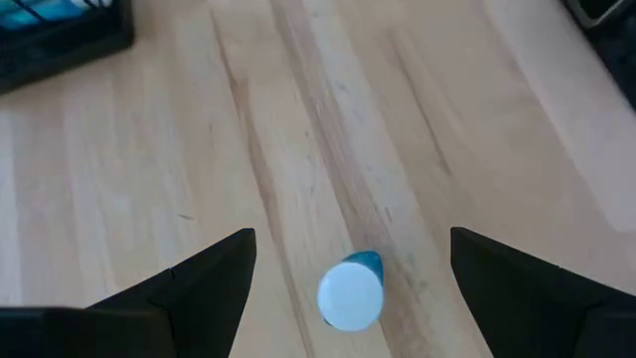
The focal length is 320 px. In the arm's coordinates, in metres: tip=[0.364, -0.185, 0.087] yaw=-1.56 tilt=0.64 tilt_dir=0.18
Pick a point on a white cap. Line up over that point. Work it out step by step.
White cap: pixel (350, 289)
Spot straight below the gripper: (356, 254)
Error right in the picture ≈ -0.001 m
Error up in the picture ≈ -0.017 m
Picture right, in the arm's axes = (cos(yaw), sin(yaw)) = (cos(-1.56), sin(-1.56)) = (0.011, -1.000)
Picture up, in the arm's axes = (-sin(yaw), cos(yaw)) = (1.000, 0.011)
Move = error right × picture right + error up × picture up = -0.001 × (0.011, -1.000) + (-0.017) × (1.000, 0.011) = (-0.017, 0.001) m
Goal = tip + move = (0.364, -0.185) + (-0.017, 0.001) = (0.347, -0.184) m
Length of the move = √((-0.017)² + 0.001²) = 0.017 m
Lined up before moving (within 0.02 m)? 0.017 < 0.02, so yes
